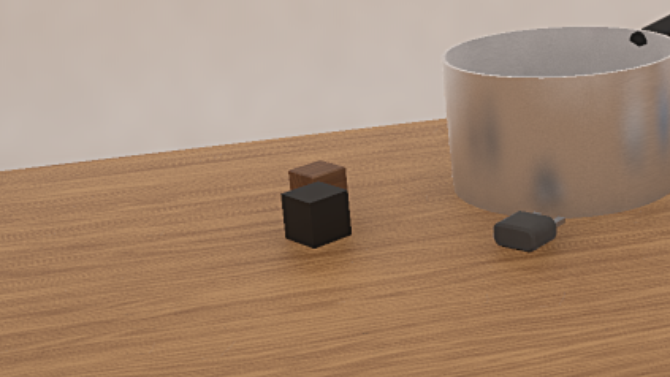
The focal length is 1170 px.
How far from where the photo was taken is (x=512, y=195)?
92.5cm

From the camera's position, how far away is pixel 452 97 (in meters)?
0.95

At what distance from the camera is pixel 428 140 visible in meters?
1.16

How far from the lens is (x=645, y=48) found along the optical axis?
3.321 feet

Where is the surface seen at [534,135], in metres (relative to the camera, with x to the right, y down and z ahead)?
(0.154, -0.041, 0.897)

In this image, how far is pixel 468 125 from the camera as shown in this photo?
93.8 cm

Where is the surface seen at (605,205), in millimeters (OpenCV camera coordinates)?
(213, 14, 910)

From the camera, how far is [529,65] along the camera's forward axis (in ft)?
3.51

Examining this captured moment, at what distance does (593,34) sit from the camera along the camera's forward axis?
3.440 feet

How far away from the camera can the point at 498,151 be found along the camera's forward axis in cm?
91.9

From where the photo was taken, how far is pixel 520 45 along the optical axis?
1.06m
